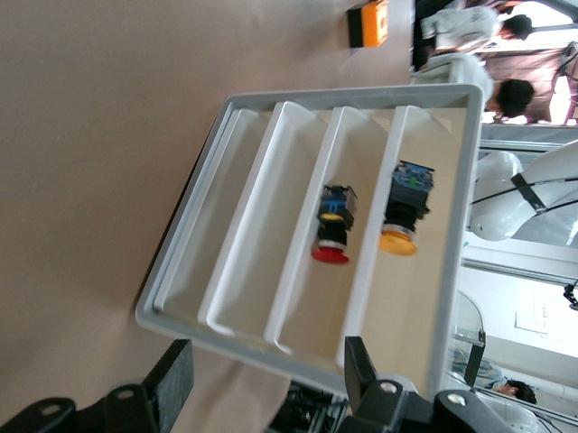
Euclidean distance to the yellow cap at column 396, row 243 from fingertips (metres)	0.17
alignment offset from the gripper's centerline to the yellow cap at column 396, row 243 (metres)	right by 0.10 / up by 0.03
